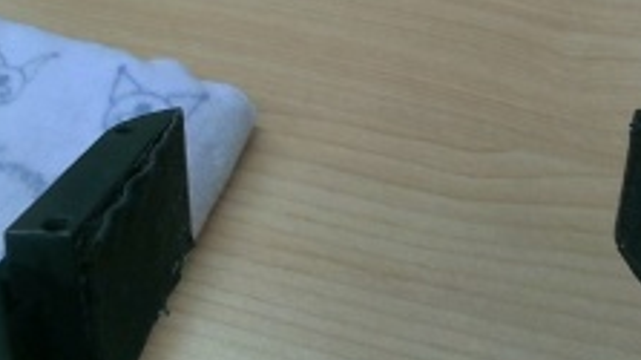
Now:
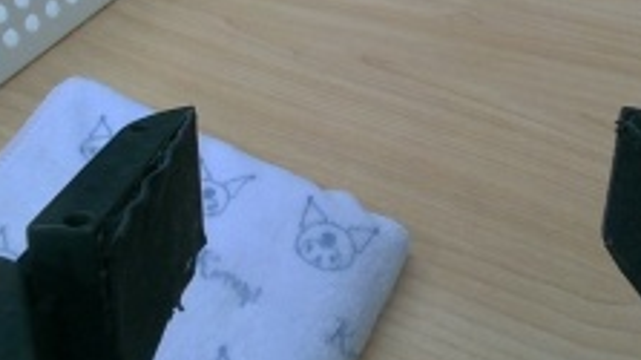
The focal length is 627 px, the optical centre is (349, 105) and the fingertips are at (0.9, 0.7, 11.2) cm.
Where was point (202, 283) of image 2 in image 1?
out of view
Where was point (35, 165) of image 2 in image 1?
out of view
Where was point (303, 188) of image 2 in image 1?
[116, 60]
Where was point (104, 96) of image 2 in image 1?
out of view
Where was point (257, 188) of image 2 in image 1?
[59, 67]
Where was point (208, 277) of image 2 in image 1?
out of view
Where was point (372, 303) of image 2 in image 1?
[202, 179]
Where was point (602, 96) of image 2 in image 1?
out of view
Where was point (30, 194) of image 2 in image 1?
out of view
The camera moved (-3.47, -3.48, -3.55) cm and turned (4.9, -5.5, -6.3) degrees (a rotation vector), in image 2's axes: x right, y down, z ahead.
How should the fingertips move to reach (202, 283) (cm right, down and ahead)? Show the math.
Same point in image 1: out of view, so can't triangulate
Estimated depth ≈ 20.6 cm
Right of the camera = (x - centre x) × depth / focal length = (202 - 349) × 20.6 / 627 = -4.8 cm
Down from the camera = (y - centre y) × depth / focal length = (283 - 105) × 20.6 / 627 = 5.8 cm
From the fingertips = (right, down, depth) - fingertips = (-4.8, 5.8, 20.6) - (0.9, 0.7, 11.2) = (-5.7, 5.1, 9.4) cm
Between the fingers? no
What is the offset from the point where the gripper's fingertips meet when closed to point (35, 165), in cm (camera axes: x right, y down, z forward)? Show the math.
Same point in image 1: out of view, so can't triangulate
Estimated depth ≈ 24.9 cm
Right of the camera = (x - centre x) × depth / focal length = (35 - 349) × 24.9 / 627 = -12.5 cm
Down from the camera = (y - centre y) × depth / focal length = (165 - 105) × 24.9 / 627 = 2.4 cm
From the fingertips = (right, down, depth) - fingertips = (-12.5, 2.4, 24.9) - (0.9, 0.7, 11.2) = (-13.4, 1.7, 13.7) cm
Between the fingers? no
